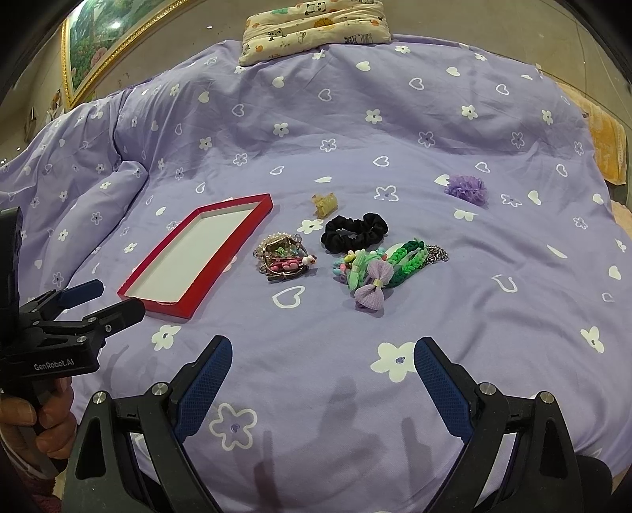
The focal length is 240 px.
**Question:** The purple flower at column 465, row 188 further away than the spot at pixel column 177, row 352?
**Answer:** Yes

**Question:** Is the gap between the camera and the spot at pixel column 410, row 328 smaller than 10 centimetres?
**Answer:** No

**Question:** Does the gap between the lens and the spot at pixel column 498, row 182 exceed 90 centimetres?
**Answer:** No

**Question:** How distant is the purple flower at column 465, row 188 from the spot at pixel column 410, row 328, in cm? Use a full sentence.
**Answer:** The distance of the spot at pixel column 410, row 328 from the purple flower at column 465, row 188 is about 28 centimetres.

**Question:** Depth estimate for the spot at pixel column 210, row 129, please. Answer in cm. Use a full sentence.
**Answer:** The estimated depth of the spot at pixel column 210, row 129 from the camera is 57 centimetres.

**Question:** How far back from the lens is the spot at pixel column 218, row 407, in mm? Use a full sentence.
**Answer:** The spot at pixel column 218, row 407 lies at roughly 167 millimetres from the camera.

